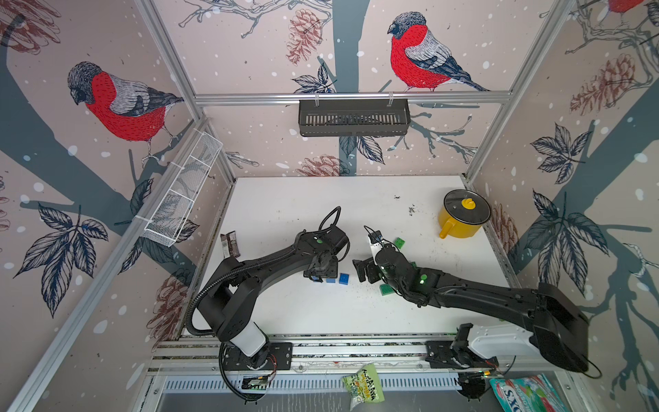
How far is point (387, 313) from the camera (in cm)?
83.4
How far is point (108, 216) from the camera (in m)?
0.631
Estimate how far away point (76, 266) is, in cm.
54.9
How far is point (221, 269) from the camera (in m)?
0.469
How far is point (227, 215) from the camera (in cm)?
108.6
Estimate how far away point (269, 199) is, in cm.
115.6
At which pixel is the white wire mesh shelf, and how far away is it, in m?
(167, 218), 0.810 m
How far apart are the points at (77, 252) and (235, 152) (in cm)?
70.9
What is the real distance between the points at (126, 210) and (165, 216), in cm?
12.3
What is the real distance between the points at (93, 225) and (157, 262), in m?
0.239
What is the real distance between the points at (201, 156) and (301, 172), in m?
0.447
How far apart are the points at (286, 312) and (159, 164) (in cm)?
63.7
